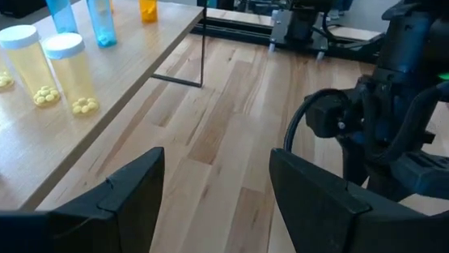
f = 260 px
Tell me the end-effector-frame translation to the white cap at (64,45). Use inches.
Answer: 4.0 in left, then 1.6 in up, then 3.4 in forward
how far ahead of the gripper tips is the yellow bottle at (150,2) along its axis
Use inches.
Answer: approx. 10.8 in
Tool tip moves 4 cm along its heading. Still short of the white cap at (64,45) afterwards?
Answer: yes
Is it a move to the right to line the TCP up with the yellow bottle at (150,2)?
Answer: no
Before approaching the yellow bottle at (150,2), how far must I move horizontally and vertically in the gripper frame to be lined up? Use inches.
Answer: 2.9 in left, then 3.0 in up
